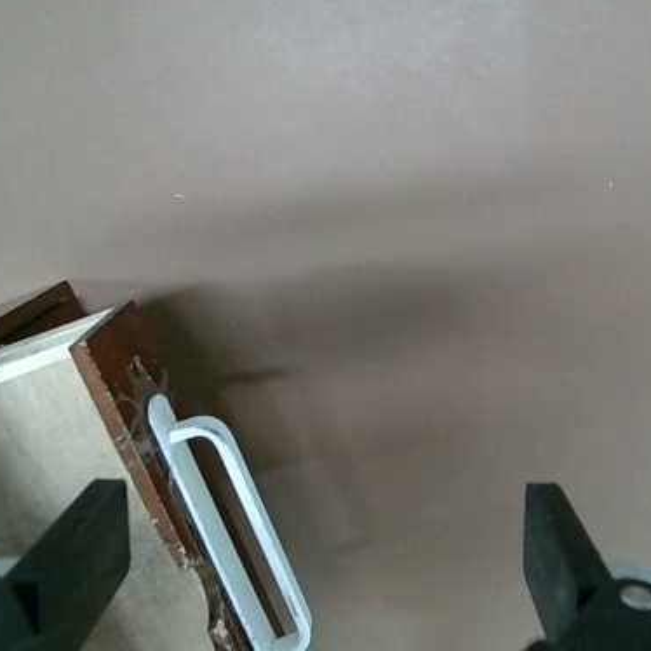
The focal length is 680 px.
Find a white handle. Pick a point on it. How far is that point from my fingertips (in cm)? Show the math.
Where the fingertips would meet: at (321, 459), depth ≈ 16.3 cm
White handle: at (169, 432), depth ≈ 38.7 cm
Forward = object depth - fingertip depth = 38.7 - 16.3 = 22.4 cm
Right of the fingertips ≈ -10.4 cm
Down from the fingertips ≈ 5.6 cm
Total distance = √(forward² + right² + down²) = √(22.4² + (-10.4)² + 5.6²) = 25.3 cm
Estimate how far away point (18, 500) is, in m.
0.427
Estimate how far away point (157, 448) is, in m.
0.382
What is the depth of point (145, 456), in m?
0.363
